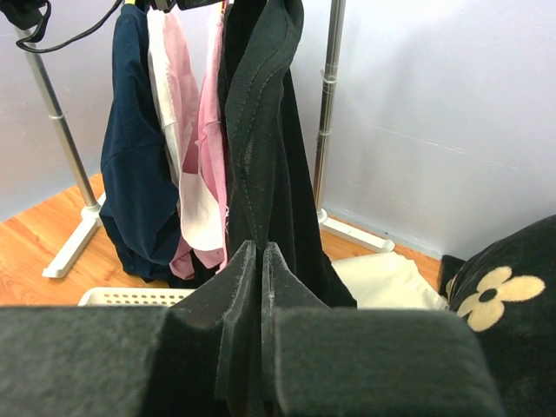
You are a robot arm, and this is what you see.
estimated depth of the surface at column 162, row 182 (cm): 41.9
the surface at column 350, row 99 z distance from camera (cm): 69.9
the surface at column 340, row 222 depth (cm): 79.0
camera distance the surface at column 521, row 170 minus the surface at column 177, row 251 (cm): 10.1
lens-to-surface at column 498, row 237 distance (cm): 67.8
